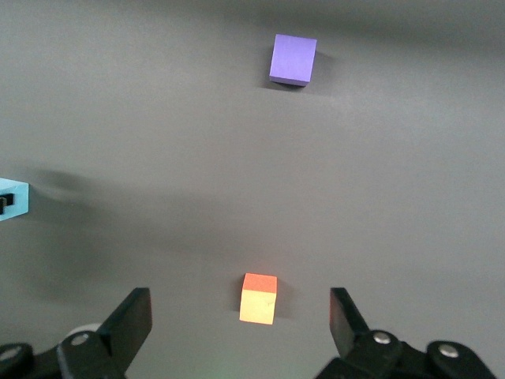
Q: If the photo were rotated 180 degrees, would the blue block at pixel [18, 189] be to the right or left of the purple block at pixel [293, 51]?
Options: left | right
A: right
Q: Suppose someone at the camera is told the purple block at pixel [293, 51] is leftward of the blue block at pixel [18, 189]. Were they told the truth?
Options: yes | no
A: no
